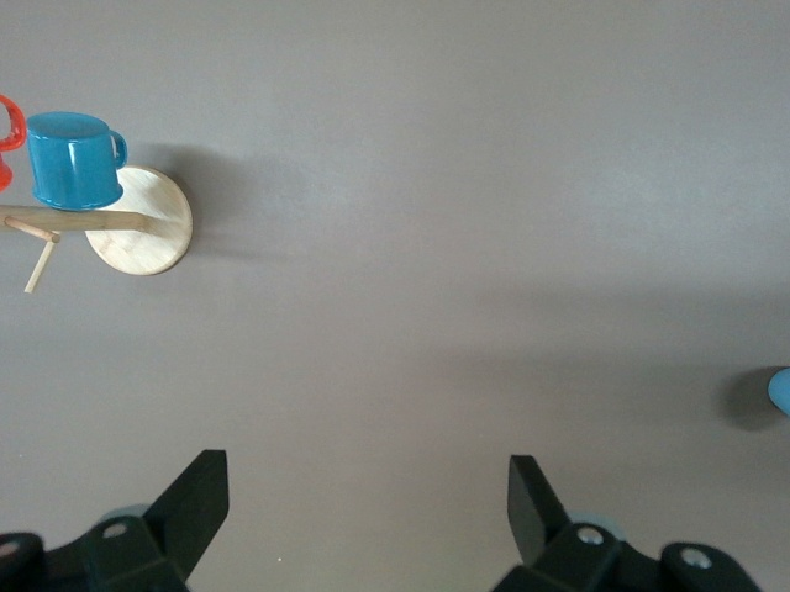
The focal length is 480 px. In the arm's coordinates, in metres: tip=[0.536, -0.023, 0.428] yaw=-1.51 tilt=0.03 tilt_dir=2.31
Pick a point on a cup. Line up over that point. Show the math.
Cup: pixel (78, 154)
Spot straight below the gripper: (399, 313)
Error right in the image ≈ -0.280 m
Error up in the image ≈ 0.171 m
Image right, in the arm's axes = (cos(yaw), sin(yaw)) = (cos(-1.51), sin(-1.51)) = (0.061, -0.998)
Image up, in the arm's axes = (-sin(yaw), cos(yaw)) = (0.998, 0.061)
Move = error right × image right + error up × image up = -0.280 × (0.061, -0.998) + 0.171 × (0.998, 0.061) = (0.154, 0.290) m
New position = tip + move = (0.536, -0.023) + (0.154, 0.290) = (0.690, 0.267) m
Distance to move = √(0.154² + 0.290²) = 0.328 m
Lined up before the move (within 0.02 m)? 0.328 ≥ 0.02, so no
